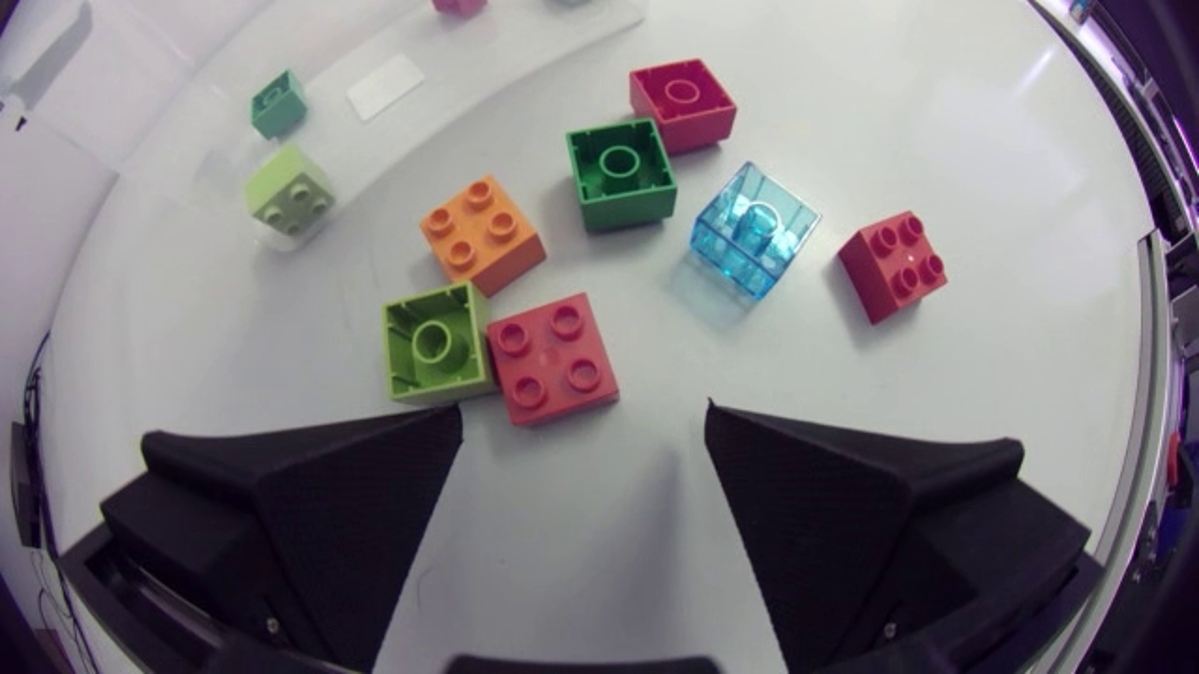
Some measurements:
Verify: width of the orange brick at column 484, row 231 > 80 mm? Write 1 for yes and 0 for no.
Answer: 0
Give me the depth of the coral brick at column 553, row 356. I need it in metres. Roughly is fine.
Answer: 0.12 m
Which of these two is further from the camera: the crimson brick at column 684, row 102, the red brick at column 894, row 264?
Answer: the crimson brick
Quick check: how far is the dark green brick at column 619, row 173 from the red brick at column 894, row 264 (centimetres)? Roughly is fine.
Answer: 10 cm
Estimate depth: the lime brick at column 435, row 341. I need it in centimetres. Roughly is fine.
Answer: 13 cm
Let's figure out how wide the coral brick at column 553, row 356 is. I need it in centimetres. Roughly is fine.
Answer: 3 cm
